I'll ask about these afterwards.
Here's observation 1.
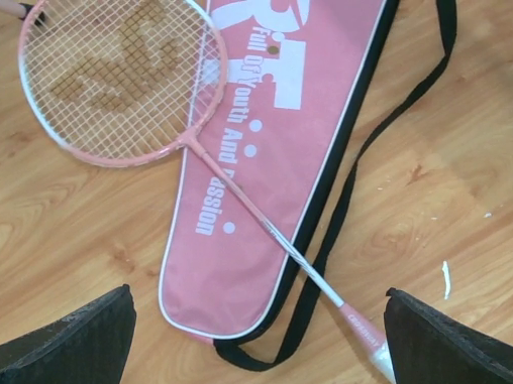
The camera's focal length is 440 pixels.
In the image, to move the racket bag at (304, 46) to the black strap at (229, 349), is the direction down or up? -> down
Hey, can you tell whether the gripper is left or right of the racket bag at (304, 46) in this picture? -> left
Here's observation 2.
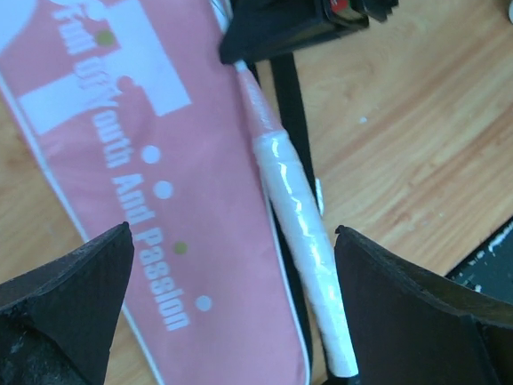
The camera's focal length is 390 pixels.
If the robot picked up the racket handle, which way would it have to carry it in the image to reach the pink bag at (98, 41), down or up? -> up
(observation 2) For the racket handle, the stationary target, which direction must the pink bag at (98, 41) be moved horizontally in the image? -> right
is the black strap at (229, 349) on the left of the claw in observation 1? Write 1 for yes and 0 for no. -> 1
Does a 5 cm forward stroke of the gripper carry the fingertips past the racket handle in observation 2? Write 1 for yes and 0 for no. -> 0
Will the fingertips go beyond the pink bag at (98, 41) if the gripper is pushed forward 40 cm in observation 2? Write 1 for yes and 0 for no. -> 1
